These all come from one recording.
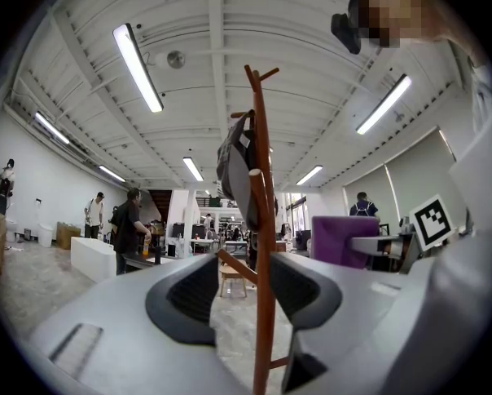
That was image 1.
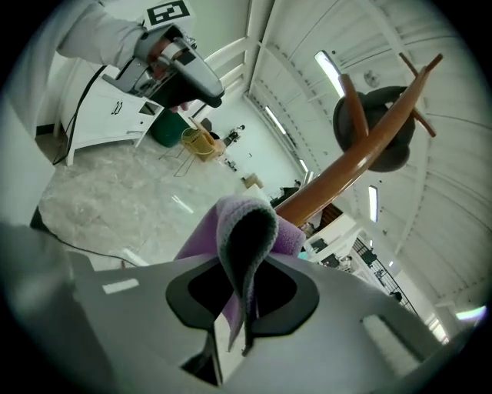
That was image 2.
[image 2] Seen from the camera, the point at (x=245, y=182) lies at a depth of 4.54 meters.
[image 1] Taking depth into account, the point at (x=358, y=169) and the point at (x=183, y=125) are 4.74 meters apart.
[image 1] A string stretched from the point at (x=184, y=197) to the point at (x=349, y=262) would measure 4.67 meters.
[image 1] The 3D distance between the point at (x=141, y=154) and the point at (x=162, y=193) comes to 2.09 meters.
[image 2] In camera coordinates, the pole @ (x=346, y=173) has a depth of 0.10 meters.
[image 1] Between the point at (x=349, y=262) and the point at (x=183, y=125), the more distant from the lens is the point at (x=183, y=125).
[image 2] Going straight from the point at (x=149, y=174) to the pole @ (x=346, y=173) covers 1.81 meters.
